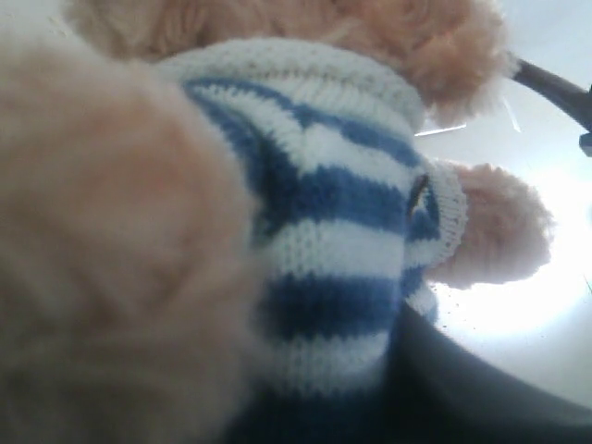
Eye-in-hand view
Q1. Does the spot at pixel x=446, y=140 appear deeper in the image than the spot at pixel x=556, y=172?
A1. No.

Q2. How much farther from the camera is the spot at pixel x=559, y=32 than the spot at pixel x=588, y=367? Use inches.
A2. 14.6

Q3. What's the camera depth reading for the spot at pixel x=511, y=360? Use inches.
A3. 21.7

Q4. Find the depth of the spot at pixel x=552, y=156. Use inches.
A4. 40.9

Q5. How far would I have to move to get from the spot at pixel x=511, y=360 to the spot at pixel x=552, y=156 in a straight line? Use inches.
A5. 25.7

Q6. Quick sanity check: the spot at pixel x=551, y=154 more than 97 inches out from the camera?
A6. No.

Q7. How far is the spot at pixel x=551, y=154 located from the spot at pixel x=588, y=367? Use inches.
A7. 20.9

